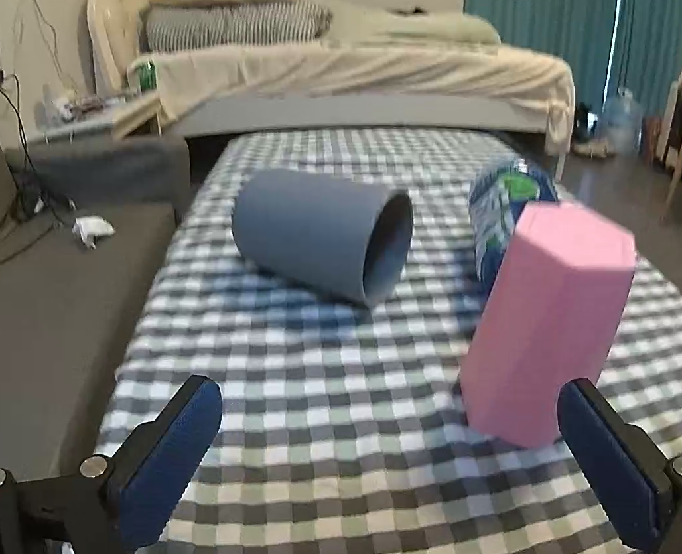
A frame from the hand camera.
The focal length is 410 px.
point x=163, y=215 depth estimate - 84.8cm
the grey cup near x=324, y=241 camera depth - 22.1cm
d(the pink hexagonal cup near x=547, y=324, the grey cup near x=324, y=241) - 12.7cm
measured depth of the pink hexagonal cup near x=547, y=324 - 13.1cm
